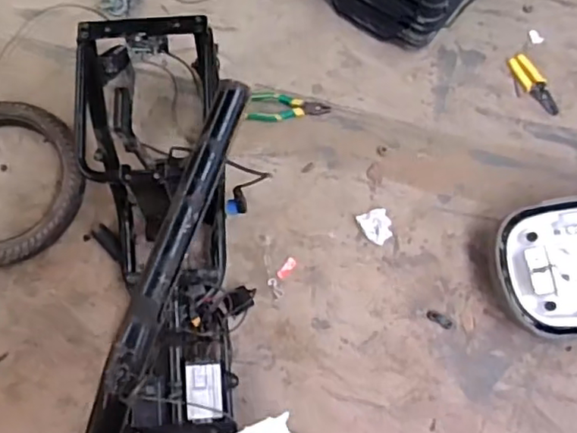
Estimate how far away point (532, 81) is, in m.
1.38
